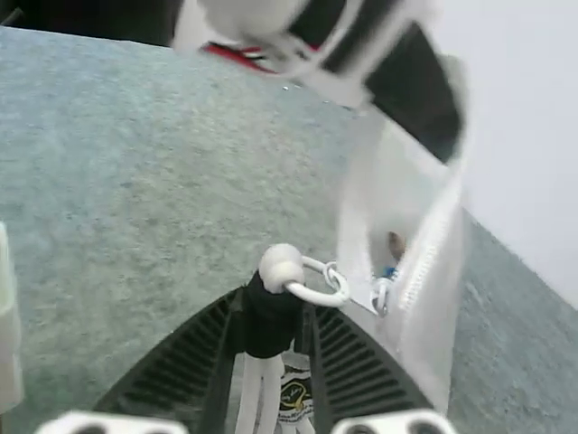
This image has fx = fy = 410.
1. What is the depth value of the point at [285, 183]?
That's 40.5 cm.
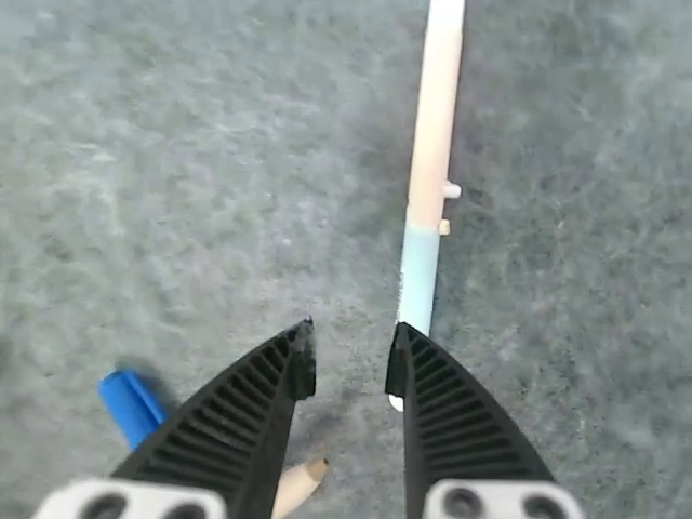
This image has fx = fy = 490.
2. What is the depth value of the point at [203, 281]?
That's 18.1 cm.
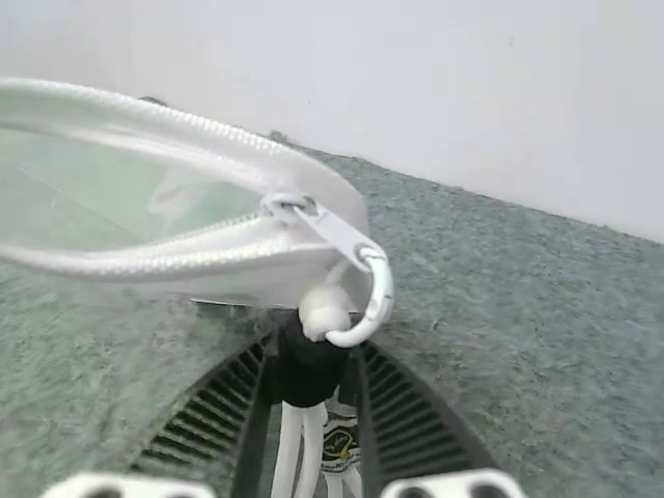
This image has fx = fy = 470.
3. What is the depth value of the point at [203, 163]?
That's 11.6 cm.
